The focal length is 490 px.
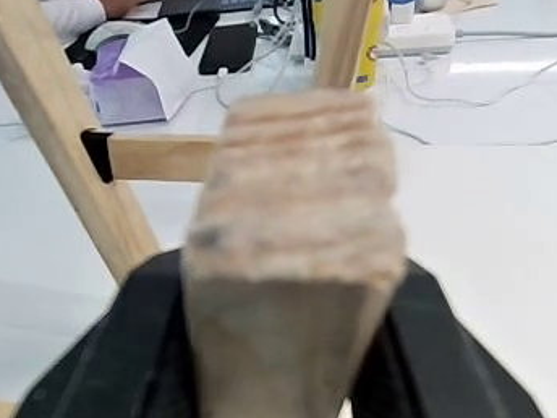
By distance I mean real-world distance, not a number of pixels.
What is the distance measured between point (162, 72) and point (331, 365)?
1.771 ft

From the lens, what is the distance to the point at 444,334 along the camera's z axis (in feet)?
0.205

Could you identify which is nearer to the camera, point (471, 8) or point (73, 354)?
point (73, 354)

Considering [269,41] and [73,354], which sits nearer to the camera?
[73,354]

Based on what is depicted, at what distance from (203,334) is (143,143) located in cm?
10.3

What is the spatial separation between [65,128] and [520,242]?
296 millimetres

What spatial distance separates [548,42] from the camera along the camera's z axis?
56.4 centimetres

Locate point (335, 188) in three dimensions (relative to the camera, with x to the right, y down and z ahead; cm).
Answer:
(0.8, -0.3, 6.5)

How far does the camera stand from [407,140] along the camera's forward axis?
447mm

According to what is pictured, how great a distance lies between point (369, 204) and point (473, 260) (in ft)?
0.952

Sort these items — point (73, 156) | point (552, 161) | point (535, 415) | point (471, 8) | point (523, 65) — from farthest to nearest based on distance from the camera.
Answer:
1. point (471, 8)
2. point (523, 65)
3. point (552, 161)
4. point (73, 156)
5. point (535, 415)

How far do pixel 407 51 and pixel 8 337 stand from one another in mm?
509

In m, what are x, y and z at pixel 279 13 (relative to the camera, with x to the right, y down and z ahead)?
(0.000, -0.291, 0.755)

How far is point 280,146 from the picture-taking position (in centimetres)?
7.1

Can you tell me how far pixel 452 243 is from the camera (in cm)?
34.0

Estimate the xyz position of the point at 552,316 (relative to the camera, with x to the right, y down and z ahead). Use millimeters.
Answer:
(159, 63, 287)

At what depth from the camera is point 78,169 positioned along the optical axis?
0.529ft

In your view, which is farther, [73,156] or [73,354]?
[73,156]

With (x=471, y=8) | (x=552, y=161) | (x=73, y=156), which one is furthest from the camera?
(x=471, y=8)

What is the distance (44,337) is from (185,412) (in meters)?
0.286

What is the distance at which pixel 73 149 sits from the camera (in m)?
0.158

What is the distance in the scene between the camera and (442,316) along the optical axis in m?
0.065

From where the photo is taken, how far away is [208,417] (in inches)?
2.85
